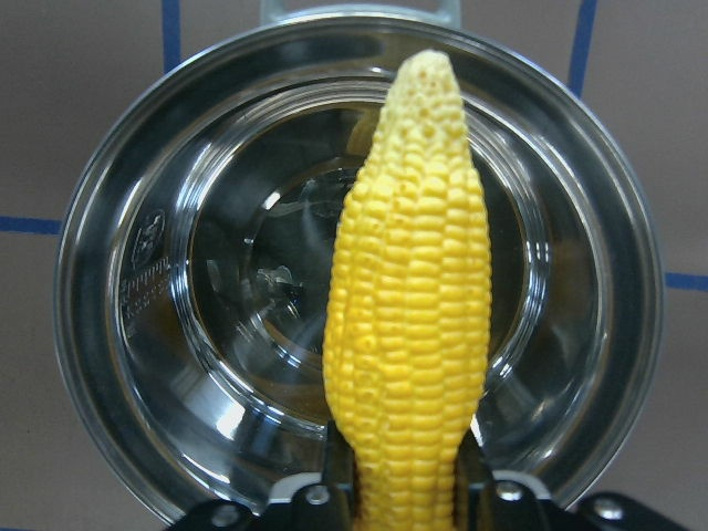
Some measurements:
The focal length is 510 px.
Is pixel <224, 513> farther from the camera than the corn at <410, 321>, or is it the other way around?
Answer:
The corn at <410, 321>
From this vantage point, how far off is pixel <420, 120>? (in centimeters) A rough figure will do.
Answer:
13 cm
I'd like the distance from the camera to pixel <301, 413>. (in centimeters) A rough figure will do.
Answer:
30 cm
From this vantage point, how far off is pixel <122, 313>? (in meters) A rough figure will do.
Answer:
0.22 m
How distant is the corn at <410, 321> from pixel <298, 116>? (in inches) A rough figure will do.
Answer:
6 in
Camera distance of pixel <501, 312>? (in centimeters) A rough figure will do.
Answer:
28 cm
